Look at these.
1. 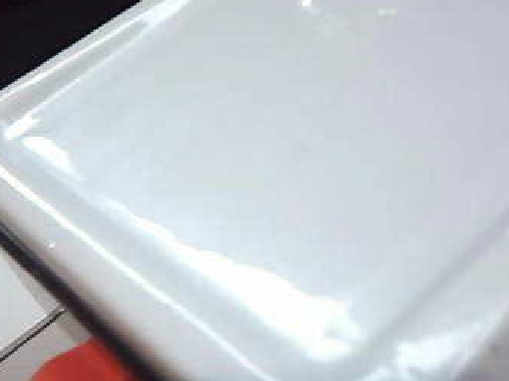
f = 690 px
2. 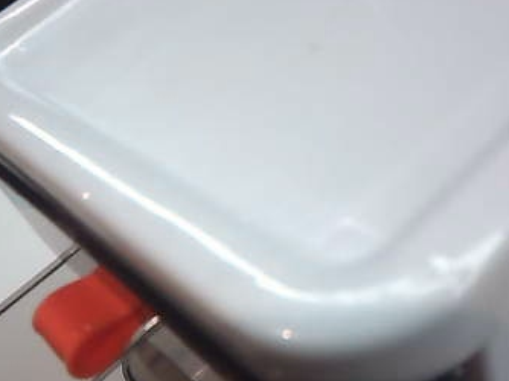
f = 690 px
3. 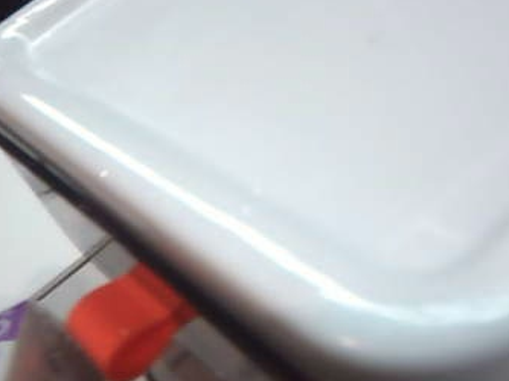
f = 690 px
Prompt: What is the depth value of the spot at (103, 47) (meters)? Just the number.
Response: 0.134

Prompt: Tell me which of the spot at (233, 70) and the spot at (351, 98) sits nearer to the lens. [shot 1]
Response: spot at (351, 98)

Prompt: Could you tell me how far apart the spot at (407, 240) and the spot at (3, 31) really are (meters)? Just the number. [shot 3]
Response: 0.110

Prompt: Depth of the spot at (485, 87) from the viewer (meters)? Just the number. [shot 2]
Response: 0.092

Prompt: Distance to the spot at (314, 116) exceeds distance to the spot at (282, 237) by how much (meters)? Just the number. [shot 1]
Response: 0.023

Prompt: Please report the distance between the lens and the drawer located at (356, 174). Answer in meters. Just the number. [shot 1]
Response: 0.112

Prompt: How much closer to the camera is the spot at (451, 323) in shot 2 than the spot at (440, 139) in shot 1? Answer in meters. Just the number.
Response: 0.041

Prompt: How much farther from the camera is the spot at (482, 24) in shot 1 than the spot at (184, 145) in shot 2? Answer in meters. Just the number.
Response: 0.033

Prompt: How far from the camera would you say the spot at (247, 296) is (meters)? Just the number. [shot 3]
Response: 0.079

